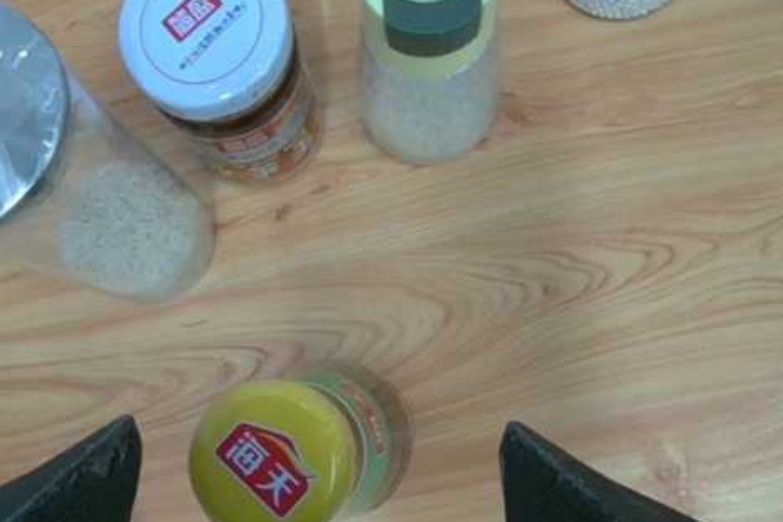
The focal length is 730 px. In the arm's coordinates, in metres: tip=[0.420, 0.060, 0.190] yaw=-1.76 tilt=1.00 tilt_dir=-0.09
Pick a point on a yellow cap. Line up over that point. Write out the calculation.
Yellow cap: pixel (273, 442)
Spot straight below the gripper: (318, 438)
Offset right in the image ~ -0.007 m
Offset up in the image ~ 0.000 m
Image right, in the arm's axes = (cos(yaw), sin(yaw)) = (cos(-1.76), sin(-1.76)) = (-0.188, -0.982)
Image up, in the arm's axes = (-sin(yaw), cos(yaw)) = (0.982, -0.188)
Move = offset right * image right + offset up * image up = -0.007 * (-0.188, -0.982) + 0.000 * (0.982, -0.188) = (0.001, 0.007) m
Target = tip + move = (0.420, 0.060) + (0.001, 0.007) = (0.421, 0.067) m
Distance to move = sqrt(0.001**2 + 0.007**2) = 0.007 m
Lined up already (within 0.02 m)? 0.007 < 0.02, so yes
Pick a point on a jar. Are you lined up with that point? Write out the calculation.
Jar: pixel (204, 29)
Spot straight below the gripper: (318, 438)
Offset right in the image ~ -0.055 m
Offset up in the image ~ 0.140 m
Image right, in the arm's axes = (cos(yaw), sin(yaw)) = (cos(-1.76), sin(-1.76)) = (-0.188, -0.982)
Image up, in the arm's axes = (-sin(yaw), cos(yaw)) = (0.982, -0.188)
Move = offset right * image right + offset up * image up = -0.055 * (-0.188, -0.982) + 0.140 * (0.982, -0.188) = (0.148, 0.028) m
Target = tip + move = (0.420, 0.060) + (0.148, 0.028) = (0.568, 0.088) m
Distance to move = sqrt(0.148**2 + 0.028**2) = 0.151 m
Lined up (within 0.02 m)? 0.151 >= 0.02, so no
